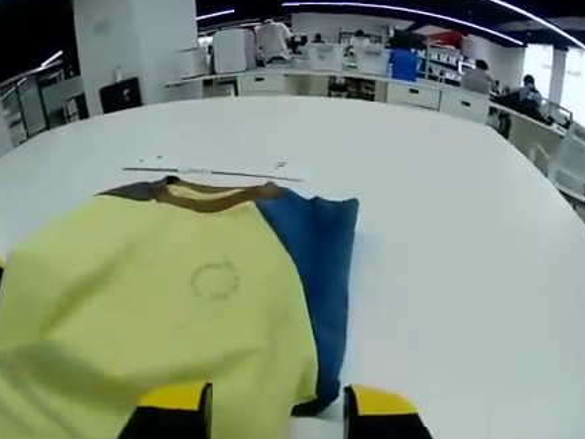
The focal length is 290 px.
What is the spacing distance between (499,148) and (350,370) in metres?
0.632

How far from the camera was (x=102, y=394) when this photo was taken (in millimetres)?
103

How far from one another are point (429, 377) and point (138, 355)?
0.523 ft

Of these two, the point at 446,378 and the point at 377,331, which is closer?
the point at 446,378

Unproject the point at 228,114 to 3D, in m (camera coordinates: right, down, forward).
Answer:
(-0.149, -0.255, 0.639)

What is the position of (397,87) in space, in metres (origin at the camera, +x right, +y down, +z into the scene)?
(0.754, -0.958, 1.793)

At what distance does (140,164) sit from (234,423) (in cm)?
40.2

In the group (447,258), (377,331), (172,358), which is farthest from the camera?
(447,258)

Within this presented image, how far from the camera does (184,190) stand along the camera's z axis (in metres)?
0.294

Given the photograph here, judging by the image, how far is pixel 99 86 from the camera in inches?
88.75

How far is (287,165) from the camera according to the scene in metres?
0.356

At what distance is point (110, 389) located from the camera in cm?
10.5

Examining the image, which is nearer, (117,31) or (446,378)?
(446,378)

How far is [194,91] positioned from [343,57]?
1692mm

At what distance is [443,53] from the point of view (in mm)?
4360

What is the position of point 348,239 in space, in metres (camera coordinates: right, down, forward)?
(0.040, 0.013, 0.198)

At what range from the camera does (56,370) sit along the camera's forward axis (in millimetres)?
103

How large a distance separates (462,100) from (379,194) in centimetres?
200.7

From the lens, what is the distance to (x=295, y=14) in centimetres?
510.9

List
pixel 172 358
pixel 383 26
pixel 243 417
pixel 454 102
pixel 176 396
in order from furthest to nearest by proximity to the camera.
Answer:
pixel 383 26 > pixel 454 102 > pixel 172 358 > pixel 243 417 > pixel 176 396

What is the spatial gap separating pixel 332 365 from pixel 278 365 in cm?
2.6

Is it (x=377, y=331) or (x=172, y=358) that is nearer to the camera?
(x=172, y=358)

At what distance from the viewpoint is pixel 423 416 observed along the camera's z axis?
10.6 cm
